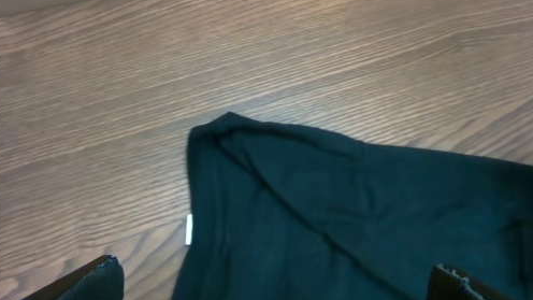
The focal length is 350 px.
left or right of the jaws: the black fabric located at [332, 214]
right

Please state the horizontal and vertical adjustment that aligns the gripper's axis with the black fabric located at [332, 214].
right by 0.050 m, down by 0.115 m

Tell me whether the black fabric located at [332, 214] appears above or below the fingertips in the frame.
above

